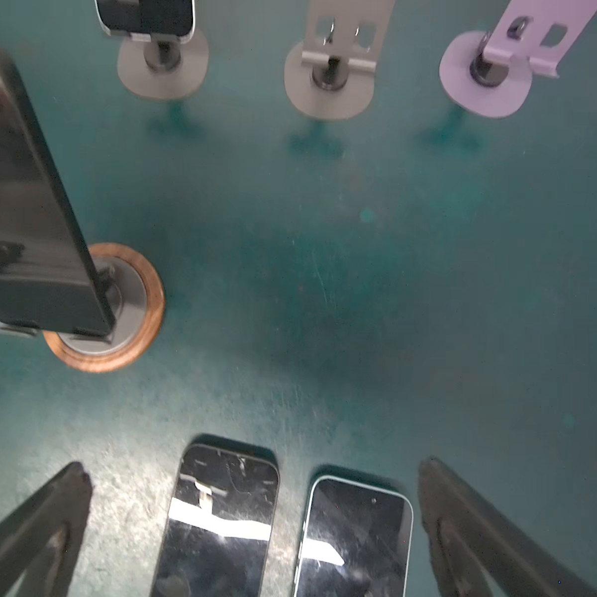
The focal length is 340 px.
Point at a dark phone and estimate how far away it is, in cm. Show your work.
Location: (167, 21)
Edges: (100, 21), (194, 21)
Span in the image = 194 − 100 = 94 px
True span ≈ 6.9 cm
Depth = focal length × true span ÷ span in the image = 340 × 6.9 ÷ 94 = 25.0 cm
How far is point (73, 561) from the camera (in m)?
0.087
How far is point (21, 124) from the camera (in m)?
0.105
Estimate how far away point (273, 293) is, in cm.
26.7
